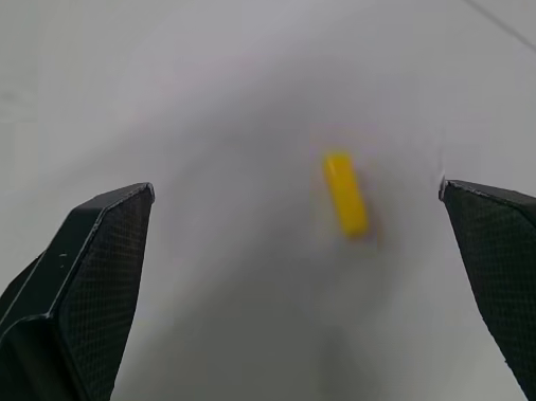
> What's the grasp width for the yellow cap at (339,172)? Answer in mm.
12
> Looking at this picture, how long is the yellow cap at (339,172)? Answer in mm.
38
> What distance separates the yellow cap at (339,172) from the camera? Answer in mm.
180
